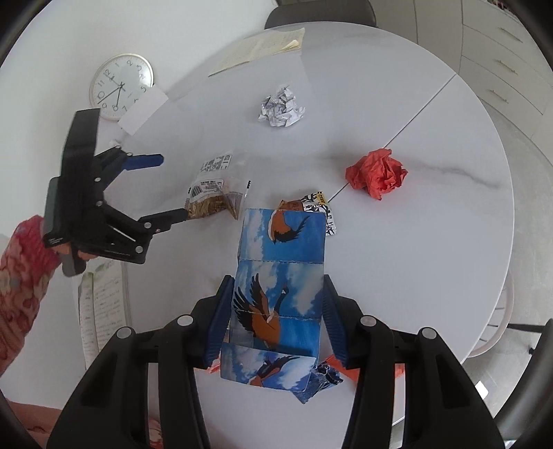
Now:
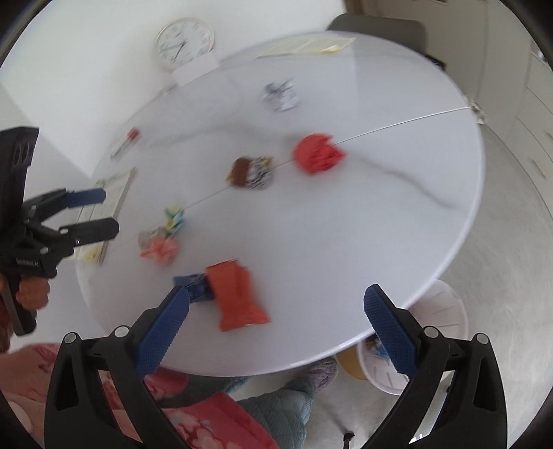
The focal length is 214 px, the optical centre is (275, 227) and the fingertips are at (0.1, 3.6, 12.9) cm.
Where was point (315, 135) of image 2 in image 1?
[376, 150]
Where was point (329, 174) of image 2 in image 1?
[398, 193]
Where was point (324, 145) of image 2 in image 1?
[389, 160]
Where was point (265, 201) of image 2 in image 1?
[350, 247]
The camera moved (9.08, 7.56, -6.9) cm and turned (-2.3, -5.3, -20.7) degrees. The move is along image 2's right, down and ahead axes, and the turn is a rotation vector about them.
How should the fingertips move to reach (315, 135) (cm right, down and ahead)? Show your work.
Same point in image 1: (376, 150)
Lens distortion: too large to triangulate
Estimated depth ≈ 24.3 cm
Right of the camera ≈ 4.9 cm
Down from the camera ≈ -11.4 cm
From the fingertips = (right, down, depth) - fingertips = (4.9, -11.4, 24.3) - (0.1, 3.6, 12.9) = (4.8, -15.0, 11.4) cm
Is that point where the fingertips would close? no
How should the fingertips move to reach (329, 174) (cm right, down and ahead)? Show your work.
Same point in image 1: (398, 193)
Lens distortion: too large to triangulate
Estimated depth ≈ 26.5 cm
Right of the camera ≈ 7.0 cm
Down from the camera ≈ -6.9 cm
From the fingertips = (right, down, depth) - fingertips = (7.0, -6.9, 26.5) - (0.1, 3.6, 12.9) = (6.9, -10.5, 13.6) cm
Is that point where the fingertips would close? no
